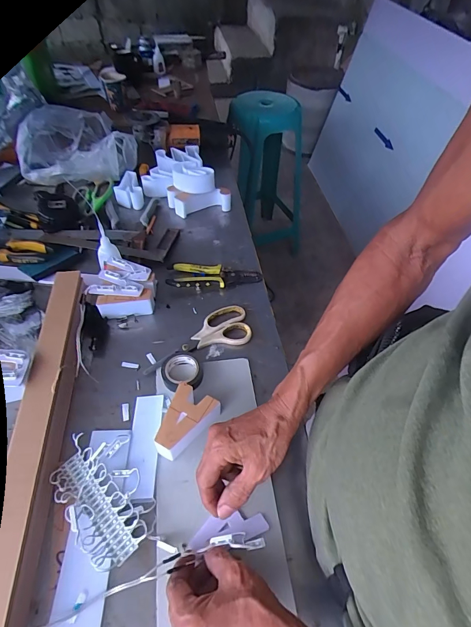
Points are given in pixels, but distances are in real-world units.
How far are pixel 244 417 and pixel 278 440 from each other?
4.5 centimetres

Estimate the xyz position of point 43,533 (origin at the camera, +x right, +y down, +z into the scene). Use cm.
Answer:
(-21.3, 24.5, 39.0)

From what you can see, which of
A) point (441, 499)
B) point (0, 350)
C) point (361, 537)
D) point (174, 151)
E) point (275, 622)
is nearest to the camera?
point (441, 499)

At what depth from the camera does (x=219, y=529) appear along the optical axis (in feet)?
1.285

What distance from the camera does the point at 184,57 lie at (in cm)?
138.3

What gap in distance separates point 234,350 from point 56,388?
0.846 feet

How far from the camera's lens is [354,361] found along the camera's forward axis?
1.329ft

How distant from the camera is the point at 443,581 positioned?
194 millimetres

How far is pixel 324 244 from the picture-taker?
1.836m

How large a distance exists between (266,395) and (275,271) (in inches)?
48.83

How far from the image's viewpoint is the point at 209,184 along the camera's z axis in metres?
0.761

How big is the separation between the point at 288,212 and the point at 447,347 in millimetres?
2030

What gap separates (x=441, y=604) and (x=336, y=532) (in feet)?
0.300

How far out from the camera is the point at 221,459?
362 millimetres

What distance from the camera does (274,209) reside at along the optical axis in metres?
2.029

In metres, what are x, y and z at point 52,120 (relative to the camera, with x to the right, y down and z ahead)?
(-0.415, -0.439, 0.800)

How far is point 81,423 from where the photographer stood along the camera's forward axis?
1.539 feet

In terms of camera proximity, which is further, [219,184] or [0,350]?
[219,184]

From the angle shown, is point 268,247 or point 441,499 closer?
point 441,499

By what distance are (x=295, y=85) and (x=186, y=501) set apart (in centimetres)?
258.9

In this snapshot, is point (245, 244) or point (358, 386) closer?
point (358, 386)

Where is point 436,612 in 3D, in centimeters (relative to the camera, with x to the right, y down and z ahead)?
(10.8, 16.1, 18.9)

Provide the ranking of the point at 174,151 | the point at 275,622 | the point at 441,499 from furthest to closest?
1. the point at 174,151
2. the point at 275,622
3. the point at 441,499
